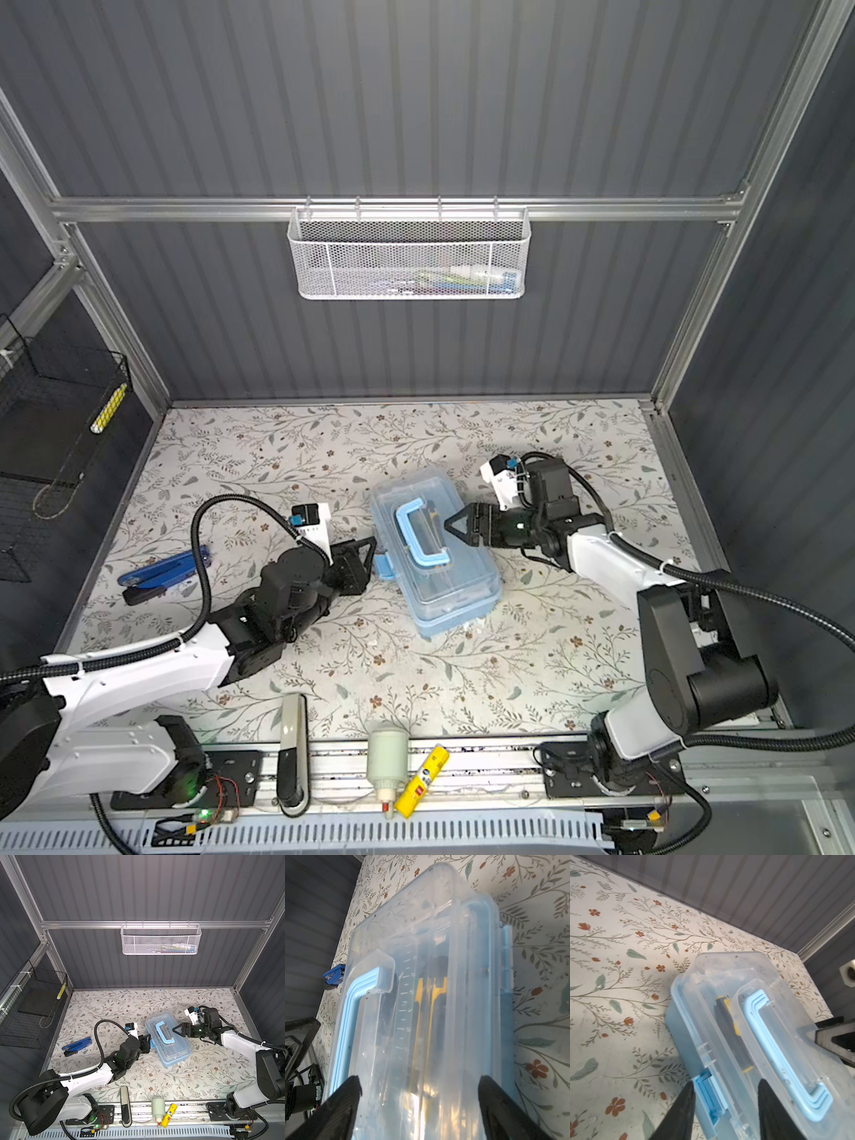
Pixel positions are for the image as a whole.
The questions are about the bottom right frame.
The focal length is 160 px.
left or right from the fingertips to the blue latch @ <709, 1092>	left
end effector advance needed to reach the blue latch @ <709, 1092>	4.0 centimeters
